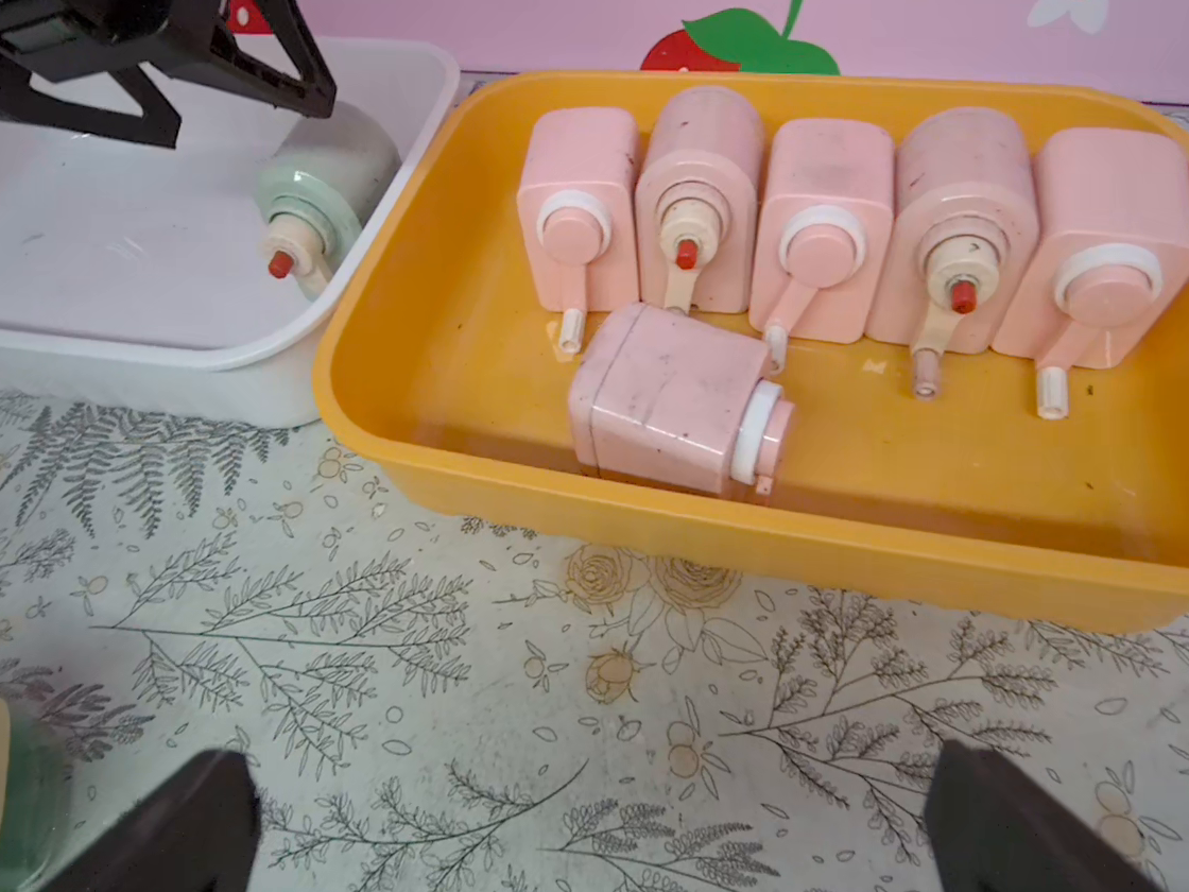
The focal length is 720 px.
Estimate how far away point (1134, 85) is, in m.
0.472
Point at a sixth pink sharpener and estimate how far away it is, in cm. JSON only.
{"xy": [667, 394], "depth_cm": 24.6}
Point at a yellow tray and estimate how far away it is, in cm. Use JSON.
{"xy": [903, 537], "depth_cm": 21.8}
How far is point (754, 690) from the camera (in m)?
0.266
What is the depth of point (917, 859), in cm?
23.0
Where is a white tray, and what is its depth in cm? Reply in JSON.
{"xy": [22, 239], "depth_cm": 48.1}
